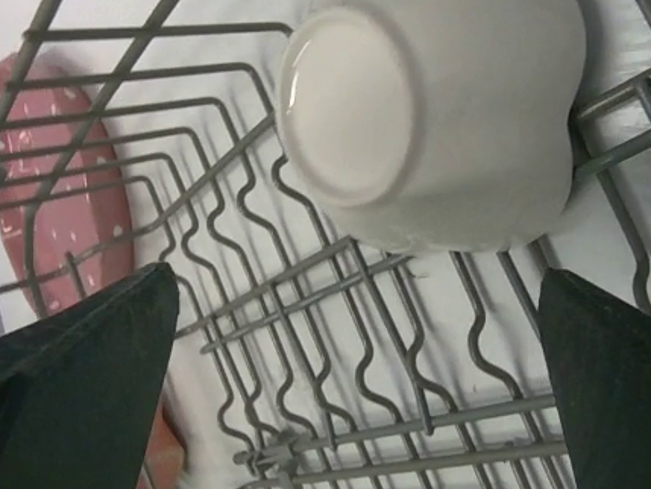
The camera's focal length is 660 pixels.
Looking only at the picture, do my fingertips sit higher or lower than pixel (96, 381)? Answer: higher
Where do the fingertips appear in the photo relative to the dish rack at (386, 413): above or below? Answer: above
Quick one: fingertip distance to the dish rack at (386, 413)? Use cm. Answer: 12.5 centimeters
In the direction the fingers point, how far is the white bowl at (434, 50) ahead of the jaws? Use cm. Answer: 4.0 centimeters
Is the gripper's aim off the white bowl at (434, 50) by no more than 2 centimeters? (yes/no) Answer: no
